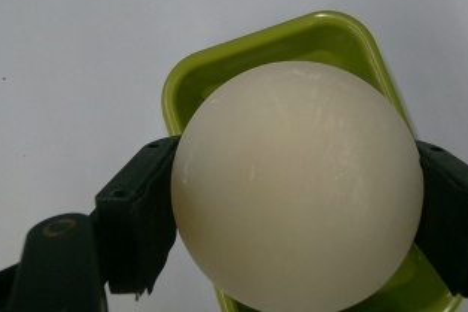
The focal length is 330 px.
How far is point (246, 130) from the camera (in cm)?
7.4
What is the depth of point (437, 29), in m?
0.169
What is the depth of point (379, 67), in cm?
13.1
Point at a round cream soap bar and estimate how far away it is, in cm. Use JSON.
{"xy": [298, 173], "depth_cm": 7.0}
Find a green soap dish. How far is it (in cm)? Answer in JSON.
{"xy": [324, 38], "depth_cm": 14.2}
